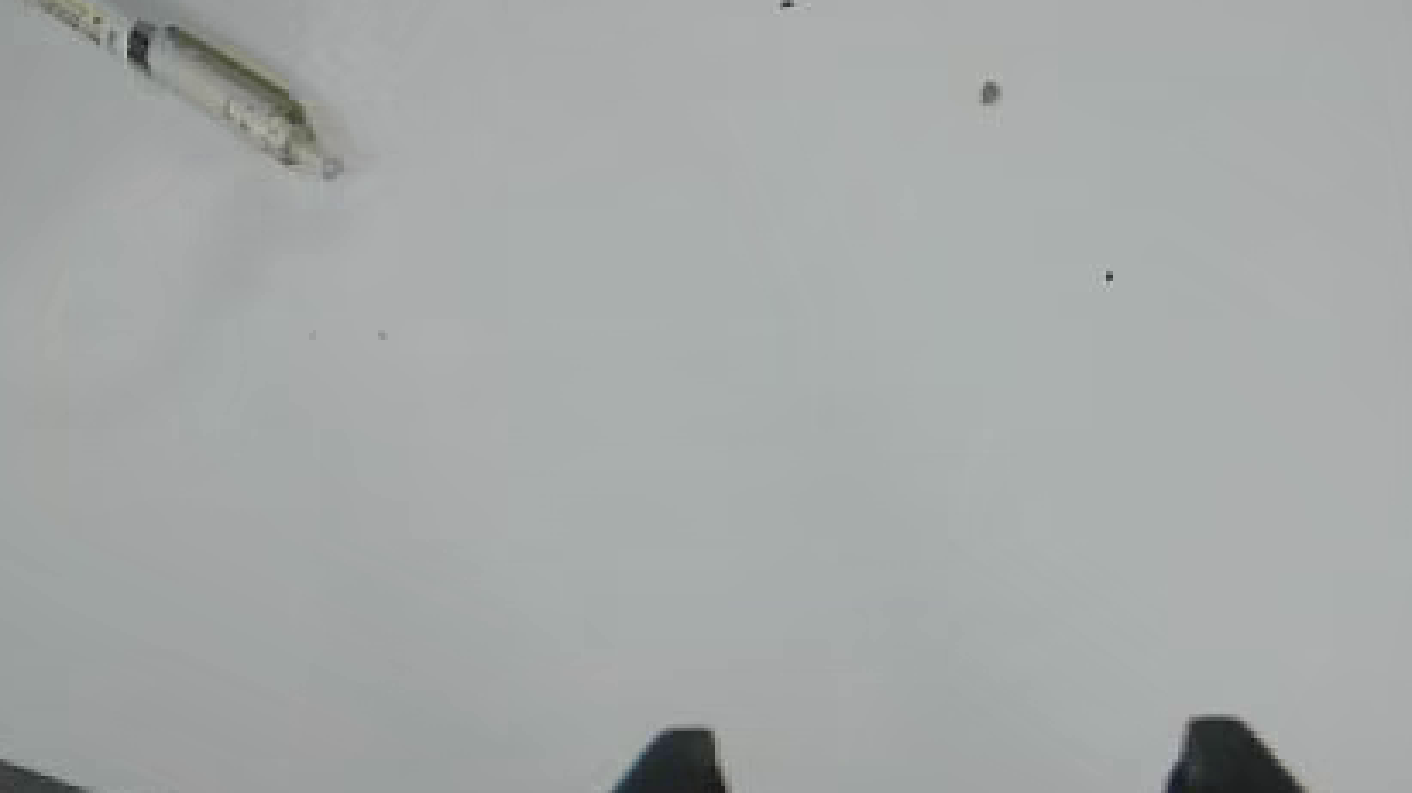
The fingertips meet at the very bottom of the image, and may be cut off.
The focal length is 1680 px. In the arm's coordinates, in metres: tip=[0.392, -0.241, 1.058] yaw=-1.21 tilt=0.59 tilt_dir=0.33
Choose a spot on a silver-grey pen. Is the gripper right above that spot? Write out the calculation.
Silver-grey pen: at (235, 90)
Where the gripper would land: (900, 718)
Error right in the image ≈ -0.165 m
Error up in the image ≈ 0.157 m
Image right, in the arm's axes = (cos(yaw), sin(yaw)) = (cos(-1.21), sin(-1.21)) = (0.353, -0.936)
Image up, in the arm's axes = (-sin(yaw), cos(yaw)) = (0.936, 0.353)
Move = error right × image right + error up × image up = -0.165 × (0.353, -0.936) + 0.157 × (0.936, 0.353) = (0.089, 0.210) m
Target = tip + move = (0.392, -0.241) + (0.089, 0.210) = (0.481, -0.031) m
Length of the move = √(0.089² + 0.210²) = 0.228 m
Lined up (within 0.02 m)? 0.228 ≥ 0.02, so no
